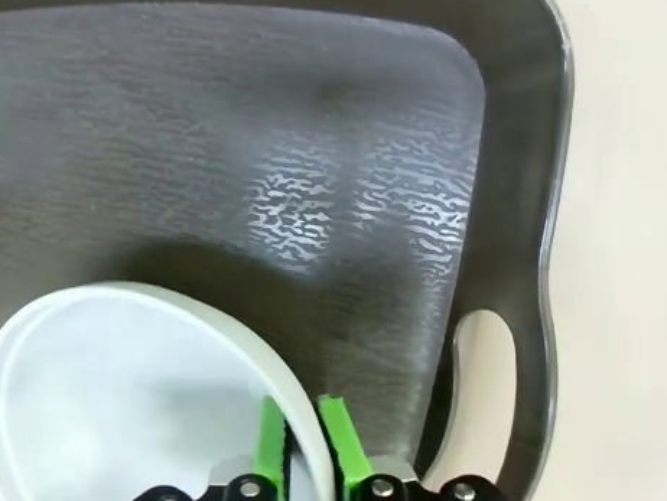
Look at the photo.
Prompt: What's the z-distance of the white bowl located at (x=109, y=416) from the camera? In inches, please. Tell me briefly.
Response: 6.2 inches or so.

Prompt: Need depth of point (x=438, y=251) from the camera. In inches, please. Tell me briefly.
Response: Close to 6.5 inches.

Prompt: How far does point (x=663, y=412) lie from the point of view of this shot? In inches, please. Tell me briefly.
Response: 6.9 inches.

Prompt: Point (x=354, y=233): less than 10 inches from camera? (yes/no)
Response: yes

